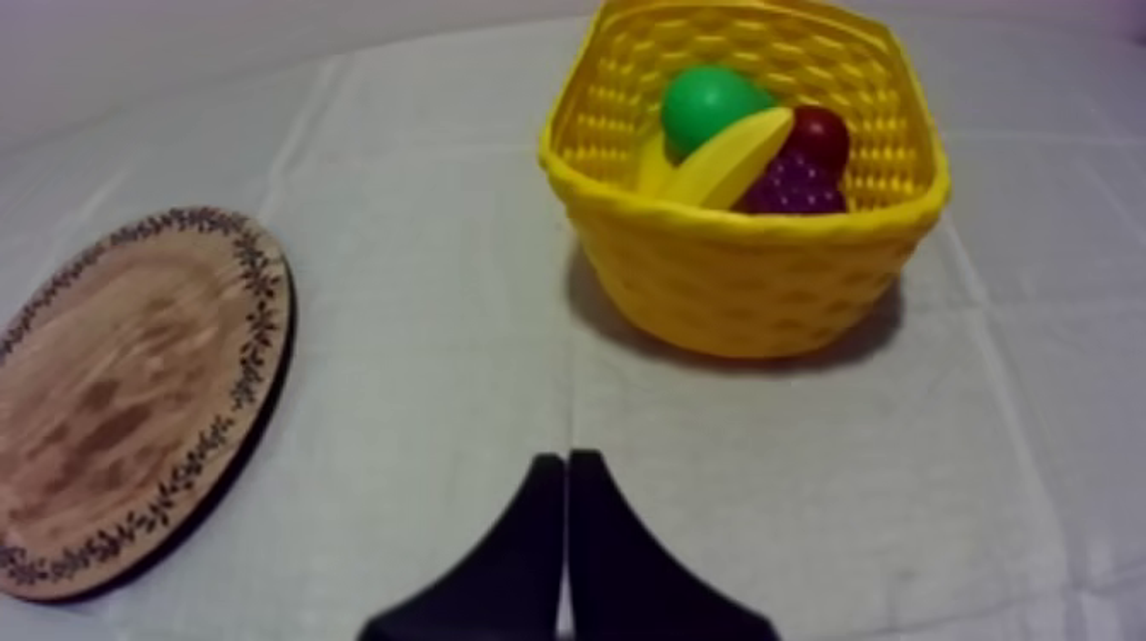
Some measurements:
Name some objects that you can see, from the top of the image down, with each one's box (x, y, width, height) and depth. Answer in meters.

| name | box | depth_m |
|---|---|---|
| yellow basket | [541, 0, 409, 358] | 0.267 |
| green fruit | [662, 66, 116, 93] | 0.376 |
| red apple | [784, 106, 65, 73] | 0.359 |
| yellow banana | [660, 107, 133, 103] | 0.344 |
| purple grape bunch | [738, 150, 108, 65] | 0.332 |
| round wooden board | [0, 208, 293, 392] | 0.342 |

